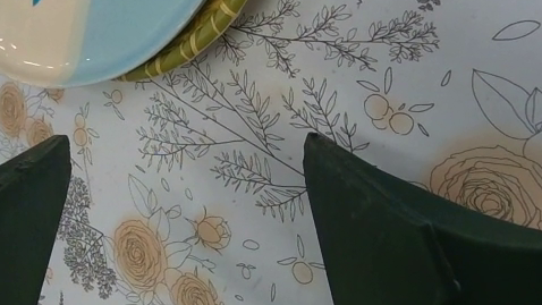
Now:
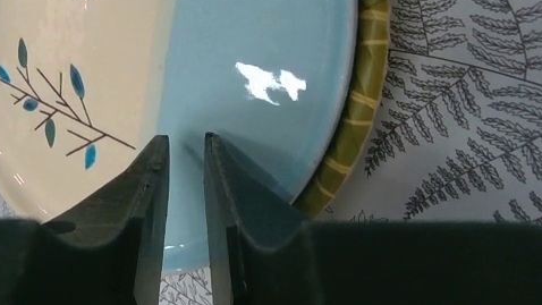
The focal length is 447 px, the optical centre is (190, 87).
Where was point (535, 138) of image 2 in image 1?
out of view
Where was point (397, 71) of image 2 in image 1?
out of view
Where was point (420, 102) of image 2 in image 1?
out of view
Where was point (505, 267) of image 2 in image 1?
on the gripper
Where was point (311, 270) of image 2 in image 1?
on the gripper
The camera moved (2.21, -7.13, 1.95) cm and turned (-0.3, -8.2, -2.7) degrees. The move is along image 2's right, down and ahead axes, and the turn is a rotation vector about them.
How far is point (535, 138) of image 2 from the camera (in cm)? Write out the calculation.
In image 1: out of view, so can't triangulate
Depth: about 11.3 cm
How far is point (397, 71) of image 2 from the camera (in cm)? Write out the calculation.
In image 1: out of view, so can't triangulate
Depth: about 13.8 cm
